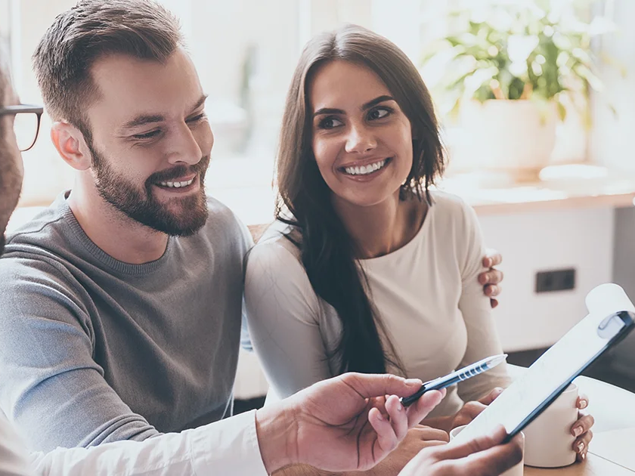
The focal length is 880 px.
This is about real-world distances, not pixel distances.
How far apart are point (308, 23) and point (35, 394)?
2.20 metres

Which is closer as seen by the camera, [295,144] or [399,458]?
[399,458]

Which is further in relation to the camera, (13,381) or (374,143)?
(374,143)

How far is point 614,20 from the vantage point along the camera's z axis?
3443 millimetres

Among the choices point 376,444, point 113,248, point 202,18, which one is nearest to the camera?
point 376,444

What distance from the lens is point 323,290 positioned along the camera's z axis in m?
1.62

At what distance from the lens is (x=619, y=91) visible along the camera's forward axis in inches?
135

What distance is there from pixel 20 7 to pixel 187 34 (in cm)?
56

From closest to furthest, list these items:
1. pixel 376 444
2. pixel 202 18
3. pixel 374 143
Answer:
pixel 376 444, pixel 374 143, pixel 202 18

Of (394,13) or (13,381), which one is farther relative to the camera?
(394,13)

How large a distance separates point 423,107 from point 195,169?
1.78 feet

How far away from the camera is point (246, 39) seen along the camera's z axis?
3.08 metres

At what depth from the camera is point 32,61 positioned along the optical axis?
1.47 m

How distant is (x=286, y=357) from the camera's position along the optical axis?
156 cm

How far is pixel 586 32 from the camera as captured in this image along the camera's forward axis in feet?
10.5

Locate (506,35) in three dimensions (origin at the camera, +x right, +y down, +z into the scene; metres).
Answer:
(0.66, -0.71, 3.12)

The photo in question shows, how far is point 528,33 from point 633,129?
0.61 meters

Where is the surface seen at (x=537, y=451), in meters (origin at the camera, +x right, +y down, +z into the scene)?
(0.29, 0.29, 1.20)

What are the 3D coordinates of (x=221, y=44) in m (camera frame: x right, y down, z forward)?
(-0.33, -0.67, 3.04)

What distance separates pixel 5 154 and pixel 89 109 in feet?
1.69

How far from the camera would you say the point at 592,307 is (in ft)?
3.17

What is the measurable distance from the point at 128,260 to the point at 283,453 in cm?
44

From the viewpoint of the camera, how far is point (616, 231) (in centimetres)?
344
